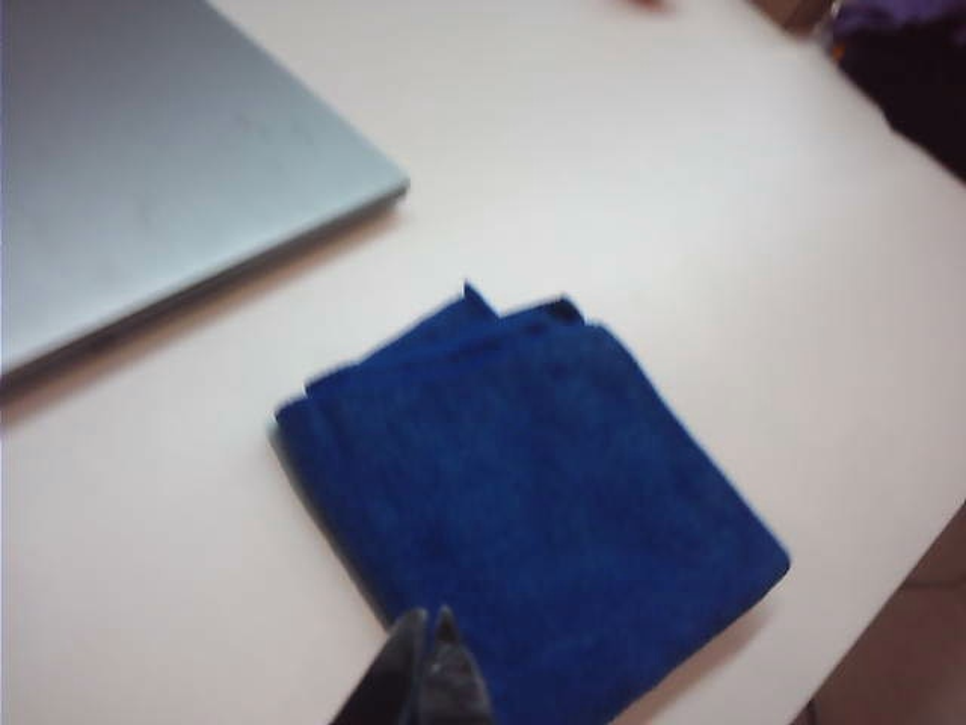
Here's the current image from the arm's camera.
Q1. If the laptop got shoved away from the blue rag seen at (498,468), would it move to the right from the camera's view?
A1. no

Q2. The laptop would vanish from the frame earliest under a pan in which direction, right or left?
A2. right

